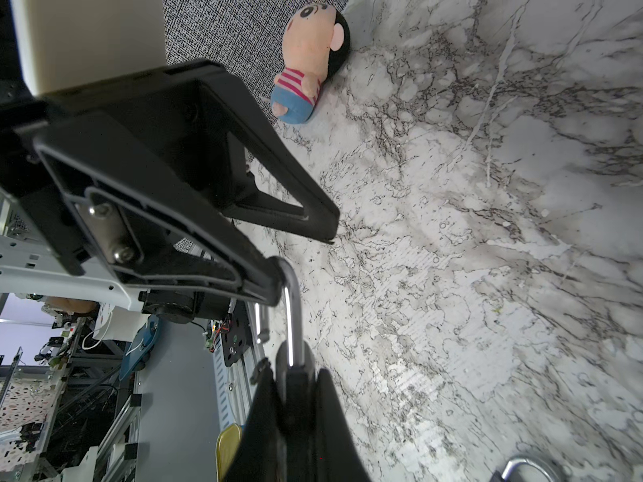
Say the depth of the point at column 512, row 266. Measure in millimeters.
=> 212 mm
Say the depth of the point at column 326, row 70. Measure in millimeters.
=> 433 mm
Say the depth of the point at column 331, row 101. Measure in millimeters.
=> 442 mm
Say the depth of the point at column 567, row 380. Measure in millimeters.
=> 178 mm
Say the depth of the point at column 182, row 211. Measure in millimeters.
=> 79 mm
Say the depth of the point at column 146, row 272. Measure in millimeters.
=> 105 mm
